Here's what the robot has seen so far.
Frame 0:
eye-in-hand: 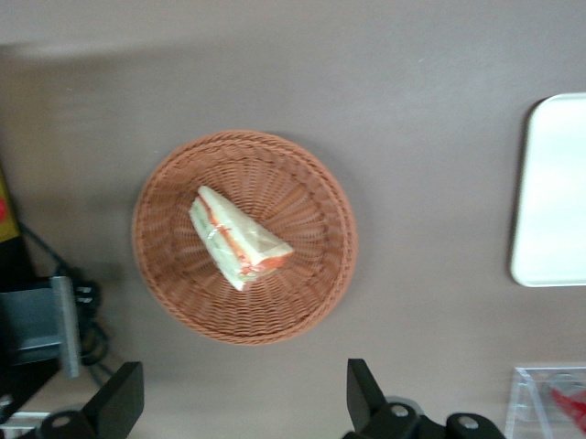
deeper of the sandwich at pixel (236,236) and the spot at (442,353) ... the spot at (442,353)
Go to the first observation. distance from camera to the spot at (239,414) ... 23 inches
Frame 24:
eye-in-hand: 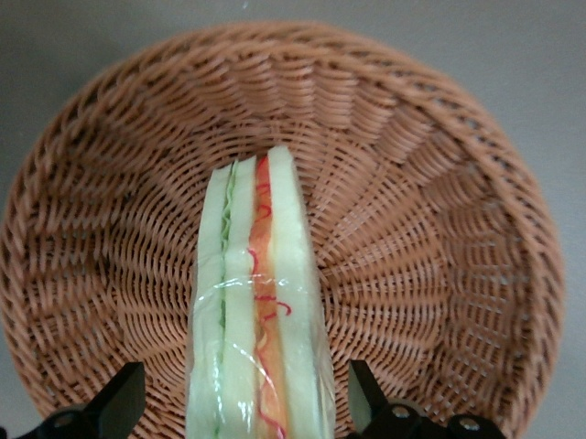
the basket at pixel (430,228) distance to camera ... 8 inches
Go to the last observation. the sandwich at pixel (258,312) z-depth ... 6 inches
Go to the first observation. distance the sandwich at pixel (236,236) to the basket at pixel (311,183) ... 5 inches
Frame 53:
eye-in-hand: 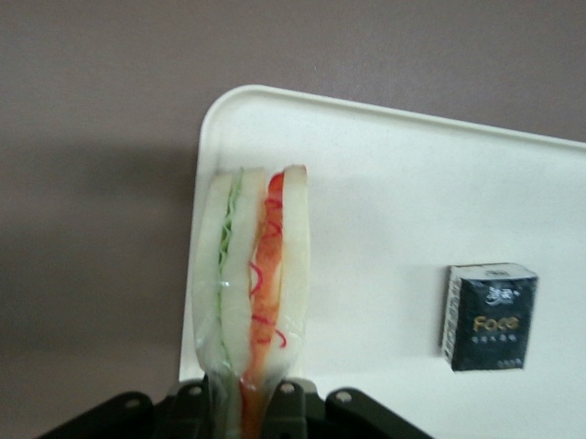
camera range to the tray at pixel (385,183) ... 9 inches
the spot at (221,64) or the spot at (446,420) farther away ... the spot at (446,420)
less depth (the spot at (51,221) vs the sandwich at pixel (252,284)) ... the sandwich at pixel (252,284)
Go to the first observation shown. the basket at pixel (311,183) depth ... 18 inches
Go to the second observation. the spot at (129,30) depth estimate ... 8 inches
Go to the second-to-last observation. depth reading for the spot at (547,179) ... 8 inches
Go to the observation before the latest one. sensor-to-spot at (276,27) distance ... 6 inches
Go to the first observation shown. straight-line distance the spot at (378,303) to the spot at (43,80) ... 22 inches
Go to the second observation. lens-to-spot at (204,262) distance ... 6 inches
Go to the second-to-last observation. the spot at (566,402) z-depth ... 9 inches
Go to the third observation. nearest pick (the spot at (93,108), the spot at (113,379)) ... the spot at (93,108)
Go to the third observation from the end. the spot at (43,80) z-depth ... 19 inches
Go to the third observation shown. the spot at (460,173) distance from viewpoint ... 10 inches
